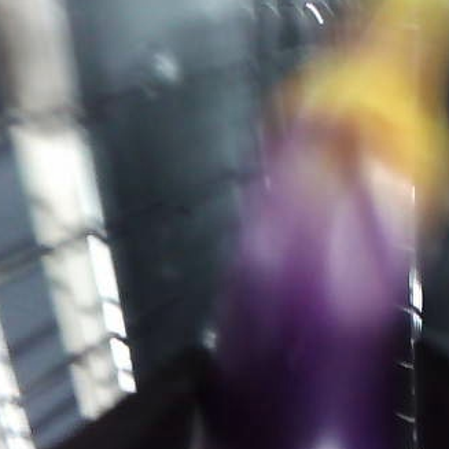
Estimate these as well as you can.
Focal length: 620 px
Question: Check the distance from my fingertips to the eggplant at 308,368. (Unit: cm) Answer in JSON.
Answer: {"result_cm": 2.2}

